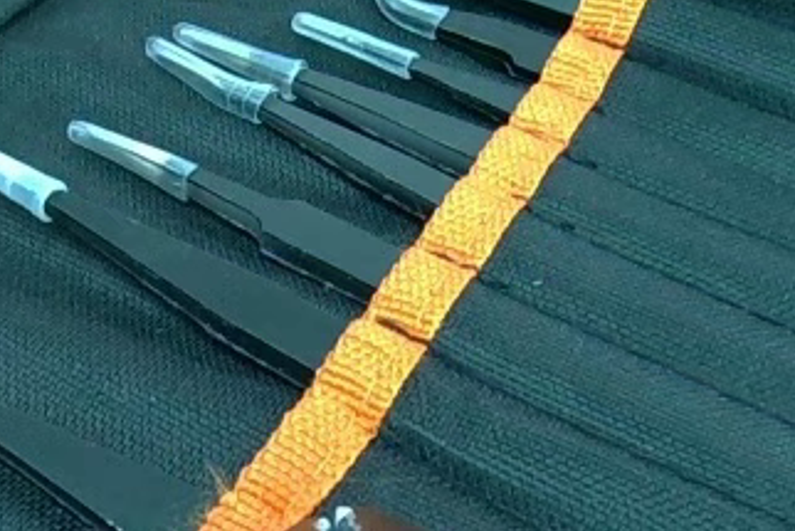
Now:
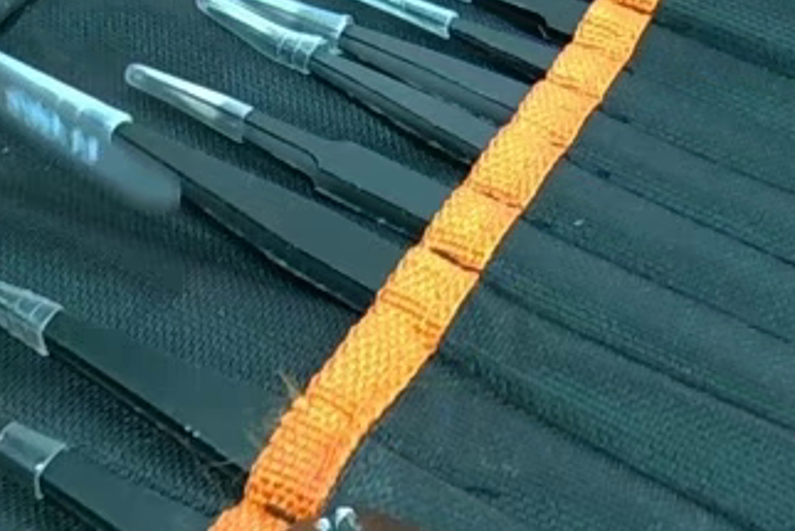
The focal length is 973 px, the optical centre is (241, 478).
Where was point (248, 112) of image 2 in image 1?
[192, 170]
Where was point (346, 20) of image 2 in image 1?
[300, 65]
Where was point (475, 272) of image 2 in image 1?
[422, 344]
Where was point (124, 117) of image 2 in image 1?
[58, 185]
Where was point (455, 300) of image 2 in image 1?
[399, 377]
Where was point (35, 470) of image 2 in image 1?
out of view
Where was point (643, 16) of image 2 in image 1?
[614, 51]
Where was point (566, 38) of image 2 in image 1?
[533, 76]
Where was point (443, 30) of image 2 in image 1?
[403, 71]
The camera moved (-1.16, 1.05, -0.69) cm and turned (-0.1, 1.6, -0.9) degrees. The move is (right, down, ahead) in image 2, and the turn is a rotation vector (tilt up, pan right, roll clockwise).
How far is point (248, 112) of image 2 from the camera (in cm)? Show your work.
In image 1: (192, 170)
Lens distortion: small
With the camera's turn undone = (192, 170) rotated by (0.1, -1.6, 0.9) degrees = (170, 167)
Disparity in x = 170 - 248 = -78 px
Pixels from centre = 170 - 241 = -71 px
Depth = (focal length * move right - pixels from centre * move ahead) / disparity = (973 * (-1.16) - (-71) * (-0.69)) / (-78) = (-1128.68 - 48.99) / (-78) = -1177.67 / (-78) = 15.1 cm
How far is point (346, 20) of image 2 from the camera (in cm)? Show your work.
In image 1: (300, 65)
Lens distortion: small
With the camera's turn undone = (300, 65) rotated by (0.1, -1.6, 0.9) degrees = (279, 64)
Disparity in x = 279 - 346 = -67 px
Pixels from centre = 279 - 241 = 38 px
Depth = (focal length * move right - pixels from centre * move ahead) / disparity = (973 * (-1.16) - 38 * (-0.69)) / (-67) = (-1128.68 - (-26.22)) / (-67) = -1102.46 / (-67) = 16.5 cm
